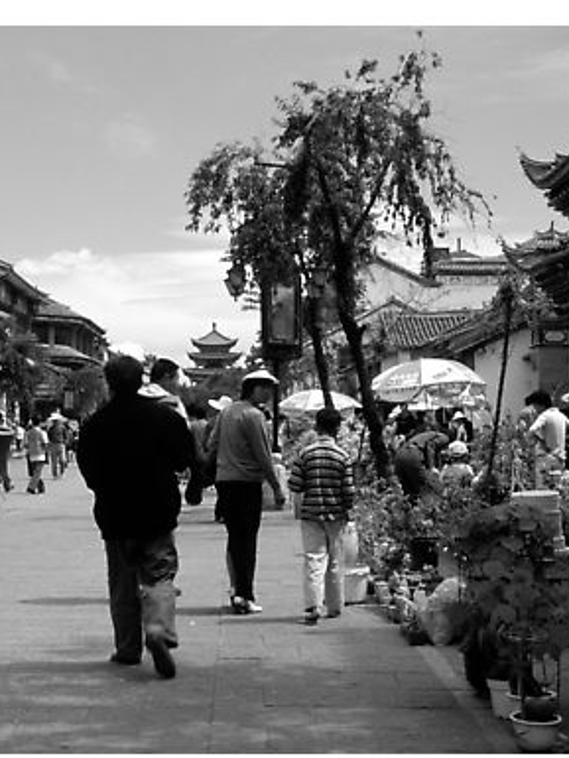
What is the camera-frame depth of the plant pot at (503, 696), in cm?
599.6
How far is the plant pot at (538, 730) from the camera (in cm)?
546.5
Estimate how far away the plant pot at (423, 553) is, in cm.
993.8
